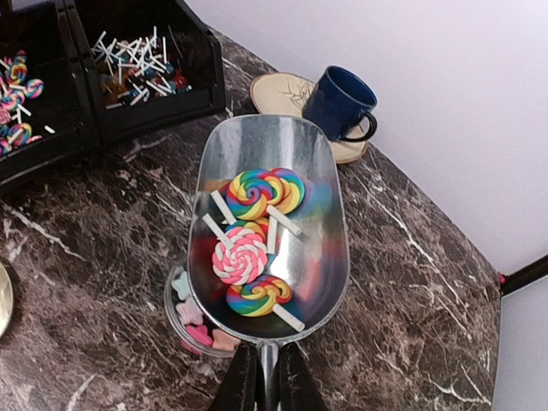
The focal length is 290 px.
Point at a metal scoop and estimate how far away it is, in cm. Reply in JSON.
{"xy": [312, 260], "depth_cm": 11.3}
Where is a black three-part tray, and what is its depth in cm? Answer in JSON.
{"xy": [63, 33], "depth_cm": 17.9}
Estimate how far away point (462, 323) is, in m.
0.36
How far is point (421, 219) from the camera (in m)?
0.45
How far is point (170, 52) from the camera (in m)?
0.29
